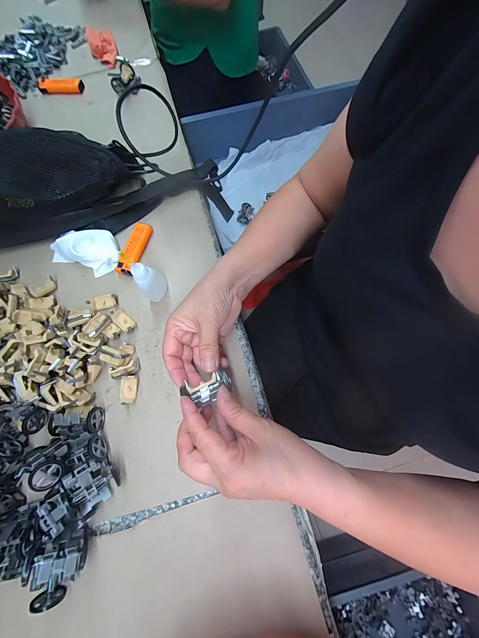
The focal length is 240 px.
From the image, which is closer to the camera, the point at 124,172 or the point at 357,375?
the point at 357,375

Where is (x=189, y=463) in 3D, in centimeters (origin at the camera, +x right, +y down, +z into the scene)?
(-4.1, 11.8, 19.5)

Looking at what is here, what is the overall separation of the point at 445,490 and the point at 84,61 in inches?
34.87

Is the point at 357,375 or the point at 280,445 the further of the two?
the point at 357,375

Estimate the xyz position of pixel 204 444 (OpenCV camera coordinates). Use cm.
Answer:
(-2.7, 9.7, 18.5)

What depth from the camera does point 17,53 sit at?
18.62 inches

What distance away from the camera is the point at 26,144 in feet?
0.987

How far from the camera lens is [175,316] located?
26.5cm

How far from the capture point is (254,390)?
0.290 m

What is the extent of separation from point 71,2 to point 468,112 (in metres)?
0.927

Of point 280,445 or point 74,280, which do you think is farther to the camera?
point 74,280

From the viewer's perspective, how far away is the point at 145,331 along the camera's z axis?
0.315 meters

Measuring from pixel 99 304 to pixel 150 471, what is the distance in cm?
21.8

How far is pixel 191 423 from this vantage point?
19.7cm

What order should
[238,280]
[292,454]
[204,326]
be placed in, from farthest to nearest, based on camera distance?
[238,280] → [204,326] → [292,454]

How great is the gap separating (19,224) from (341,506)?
0.497 metres

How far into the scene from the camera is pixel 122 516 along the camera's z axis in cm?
26.1

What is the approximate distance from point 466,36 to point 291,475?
286mm

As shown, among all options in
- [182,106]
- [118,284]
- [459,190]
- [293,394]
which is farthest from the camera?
[182,106]

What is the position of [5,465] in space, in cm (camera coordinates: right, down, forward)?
(-24.3, 15.2, 24.8)

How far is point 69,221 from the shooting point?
1.136 feet

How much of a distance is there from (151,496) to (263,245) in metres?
0.317

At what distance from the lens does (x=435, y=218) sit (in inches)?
5.95
